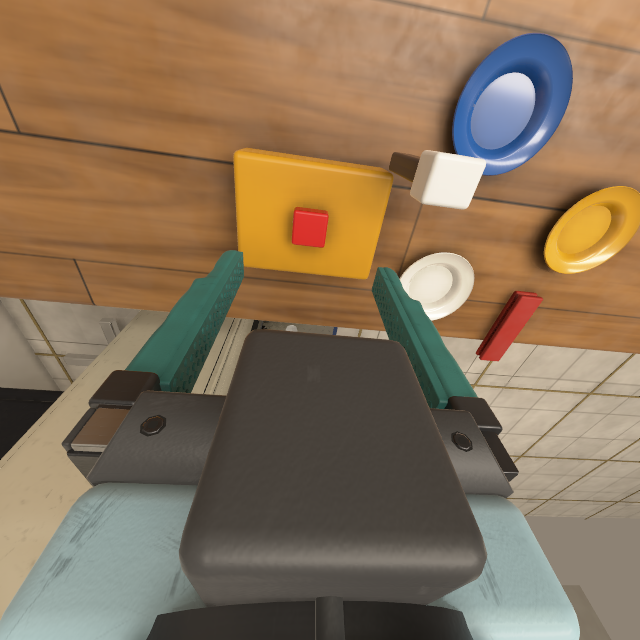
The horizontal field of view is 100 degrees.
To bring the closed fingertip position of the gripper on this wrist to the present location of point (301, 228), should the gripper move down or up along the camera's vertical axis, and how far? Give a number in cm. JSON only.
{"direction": "up", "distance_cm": 6.5}

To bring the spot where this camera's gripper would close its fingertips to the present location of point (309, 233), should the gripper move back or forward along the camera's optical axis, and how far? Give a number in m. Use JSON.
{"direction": "forward", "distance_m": 0.113}

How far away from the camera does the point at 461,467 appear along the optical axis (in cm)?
5.6

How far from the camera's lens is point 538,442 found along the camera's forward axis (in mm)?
2080

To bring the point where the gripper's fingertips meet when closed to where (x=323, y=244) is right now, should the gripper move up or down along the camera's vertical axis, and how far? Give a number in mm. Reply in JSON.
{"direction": "up", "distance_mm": 51}

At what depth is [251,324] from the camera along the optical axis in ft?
2.916

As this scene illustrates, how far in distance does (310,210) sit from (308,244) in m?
0.034

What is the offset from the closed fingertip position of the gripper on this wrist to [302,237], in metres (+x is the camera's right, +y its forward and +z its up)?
(-0.013, 0.116, 0.057)

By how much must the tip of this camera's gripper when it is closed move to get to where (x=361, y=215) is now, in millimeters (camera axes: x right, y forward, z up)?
(50, 121, 82)

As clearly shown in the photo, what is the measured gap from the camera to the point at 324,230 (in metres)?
0.278

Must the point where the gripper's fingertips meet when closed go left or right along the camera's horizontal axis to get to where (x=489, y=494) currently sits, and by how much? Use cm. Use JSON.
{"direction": "right", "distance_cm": 4.0}

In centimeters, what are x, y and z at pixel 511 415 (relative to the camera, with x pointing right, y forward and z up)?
(133.4, 186.0, -66.5)

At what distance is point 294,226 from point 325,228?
32 mm

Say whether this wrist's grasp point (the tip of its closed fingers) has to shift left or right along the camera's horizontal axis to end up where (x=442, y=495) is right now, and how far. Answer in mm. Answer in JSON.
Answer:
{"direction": "right", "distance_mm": 20}

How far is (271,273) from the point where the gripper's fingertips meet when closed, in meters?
0.225

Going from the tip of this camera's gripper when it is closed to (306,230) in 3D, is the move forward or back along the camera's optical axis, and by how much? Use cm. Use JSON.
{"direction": "forward", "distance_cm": 11.1}

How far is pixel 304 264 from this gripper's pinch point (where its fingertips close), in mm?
157

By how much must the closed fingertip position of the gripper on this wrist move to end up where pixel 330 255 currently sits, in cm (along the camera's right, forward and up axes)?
(1.8, 14.6, 4.5)

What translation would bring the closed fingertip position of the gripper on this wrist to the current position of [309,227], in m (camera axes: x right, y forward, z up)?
(-0.005, 0.110, 0.065)

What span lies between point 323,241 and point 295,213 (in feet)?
0.132
